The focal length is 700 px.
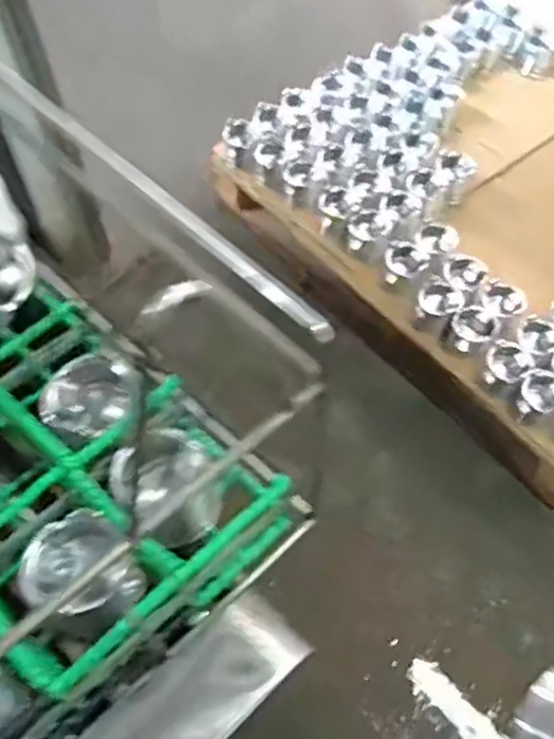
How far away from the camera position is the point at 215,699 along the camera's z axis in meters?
0.605

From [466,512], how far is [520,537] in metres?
0.126

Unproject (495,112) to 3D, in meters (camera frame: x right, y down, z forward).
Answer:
(0.581, -0.666, 1.885)

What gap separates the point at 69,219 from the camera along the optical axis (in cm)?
116.4

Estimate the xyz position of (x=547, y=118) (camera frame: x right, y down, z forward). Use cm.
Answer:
(71.2, -64.6, 186.1)

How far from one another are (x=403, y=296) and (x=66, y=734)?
1.153m

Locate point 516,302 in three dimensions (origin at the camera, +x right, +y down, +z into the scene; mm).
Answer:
(504, -135, 1456)

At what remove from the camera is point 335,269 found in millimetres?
1622

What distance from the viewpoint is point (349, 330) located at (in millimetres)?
1627

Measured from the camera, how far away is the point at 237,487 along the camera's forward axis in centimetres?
73.6

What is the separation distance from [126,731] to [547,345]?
3.706ft

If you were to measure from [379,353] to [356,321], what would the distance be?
88 mm

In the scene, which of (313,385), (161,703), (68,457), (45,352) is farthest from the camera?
(45,352)

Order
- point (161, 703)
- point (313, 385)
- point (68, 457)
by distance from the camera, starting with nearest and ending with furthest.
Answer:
1. point (313, 385)
2. point (161, 703)
3. point (68, 457)

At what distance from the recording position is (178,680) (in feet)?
2.001

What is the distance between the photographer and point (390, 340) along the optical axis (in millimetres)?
1602

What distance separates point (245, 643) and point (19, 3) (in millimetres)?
1193

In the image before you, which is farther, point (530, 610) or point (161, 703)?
point (530, 610)

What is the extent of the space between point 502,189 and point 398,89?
0.370 meters

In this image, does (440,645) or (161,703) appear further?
(440,645)

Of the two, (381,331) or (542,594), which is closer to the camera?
(542,594)

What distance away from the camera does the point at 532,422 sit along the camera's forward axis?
4.499 ft

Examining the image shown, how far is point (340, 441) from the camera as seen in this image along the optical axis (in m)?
1.463
